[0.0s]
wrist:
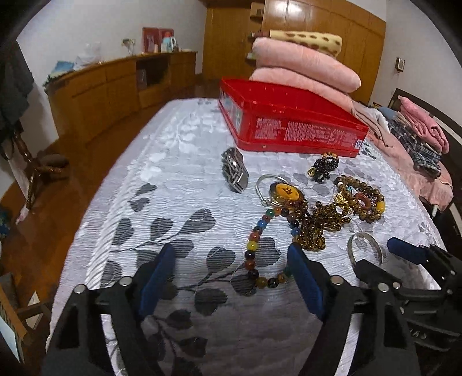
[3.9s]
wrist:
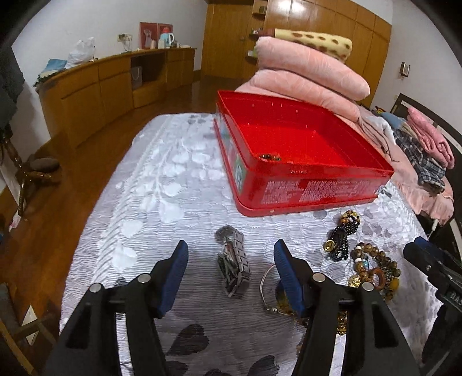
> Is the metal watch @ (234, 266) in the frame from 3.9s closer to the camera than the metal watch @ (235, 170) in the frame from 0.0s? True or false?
True
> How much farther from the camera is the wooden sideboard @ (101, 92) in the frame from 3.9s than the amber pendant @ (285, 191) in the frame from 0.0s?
76.4 cm
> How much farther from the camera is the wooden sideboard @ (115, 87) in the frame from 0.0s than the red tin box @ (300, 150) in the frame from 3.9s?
77.2 cm
